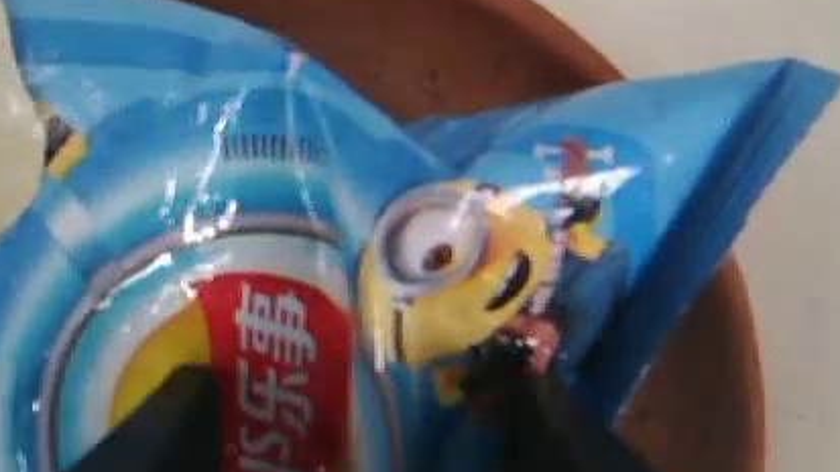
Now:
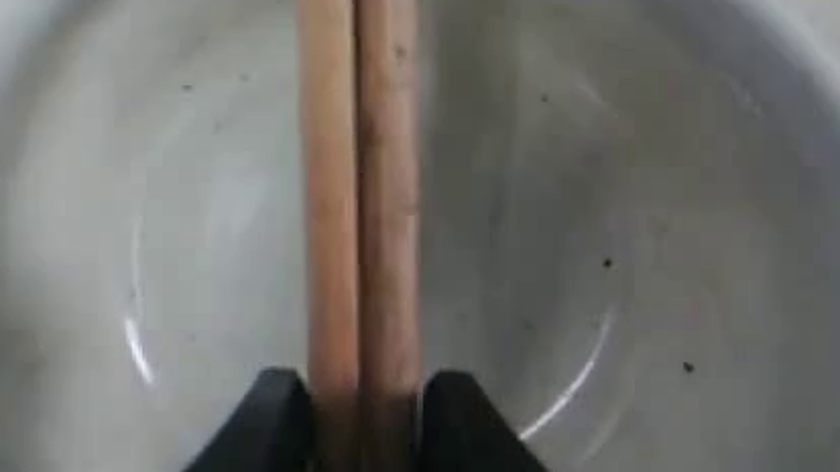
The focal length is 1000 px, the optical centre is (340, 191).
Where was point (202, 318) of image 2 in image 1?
out of view
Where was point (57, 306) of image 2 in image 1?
out of view
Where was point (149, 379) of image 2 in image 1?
out of view
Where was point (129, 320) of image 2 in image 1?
out of view
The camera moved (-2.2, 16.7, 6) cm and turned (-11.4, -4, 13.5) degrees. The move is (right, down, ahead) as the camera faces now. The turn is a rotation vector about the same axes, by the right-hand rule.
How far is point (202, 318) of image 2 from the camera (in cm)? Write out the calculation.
Same point in image 1: out of view, so can't triangulate
Depth ≈ 16.6 cm
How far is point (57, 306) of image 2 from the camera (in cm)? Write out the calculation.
Same point in image 1: out of view, so can't triangulate
Depth ≈ 15.1 cm
